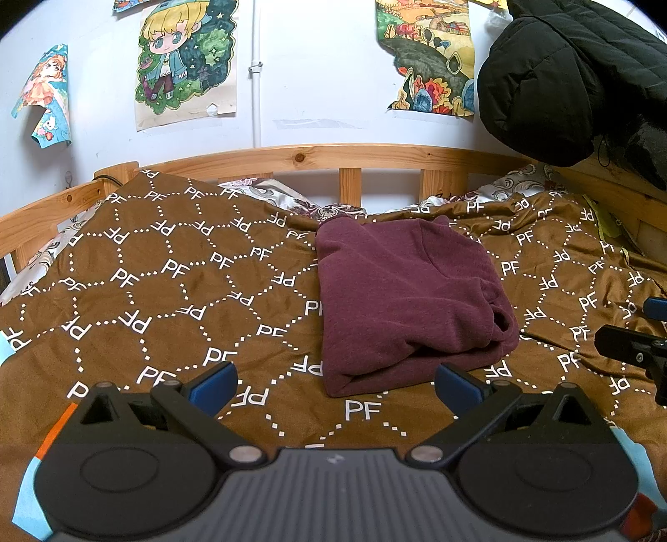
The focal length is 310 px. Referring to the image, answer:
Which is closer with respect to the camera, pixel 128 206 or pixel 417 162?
pixel 128 206

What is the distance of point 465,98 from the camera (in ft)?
2.08

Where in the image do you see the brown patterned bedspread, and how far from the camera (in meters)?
(167,292), 0.339 meters

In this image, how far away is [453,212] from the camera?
49.9cm

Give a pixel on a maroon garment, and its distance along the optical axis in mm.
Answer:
(400, 300), 299 mm

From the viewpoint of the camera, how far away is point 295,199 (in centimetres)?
62.0

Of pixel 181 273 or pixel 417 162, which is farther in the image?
pixel 417 162

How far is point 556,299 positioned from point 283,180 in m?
0.57

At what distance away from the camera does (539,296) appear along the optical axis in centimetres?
37.4

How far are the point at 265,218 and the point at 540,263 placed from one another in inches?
18.67

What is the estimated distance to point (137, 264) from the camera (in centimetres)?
33.7

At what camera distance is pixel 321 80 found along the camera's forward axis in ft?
1.93

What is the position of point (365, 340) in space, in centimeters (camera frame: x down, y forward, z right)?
(4.3, 25.8, 2.4)

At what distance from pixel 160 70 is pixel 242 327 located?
0.66 metres

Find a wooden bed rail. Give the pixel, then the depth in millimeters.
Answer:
[334,159], 614 millimeters

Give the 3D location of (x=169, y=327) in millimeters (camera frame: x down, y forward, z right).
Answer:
(42, 303, -183)

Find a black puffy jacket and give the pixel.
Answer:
(584, 71)

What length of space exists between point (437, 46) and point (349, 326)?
2.402 feet

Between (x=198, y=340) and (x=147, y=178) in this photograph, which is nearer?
(x=198, y=340)

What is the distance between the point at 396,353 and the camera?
255 mm

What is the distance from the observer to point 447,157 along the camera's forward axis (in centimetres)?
63.6
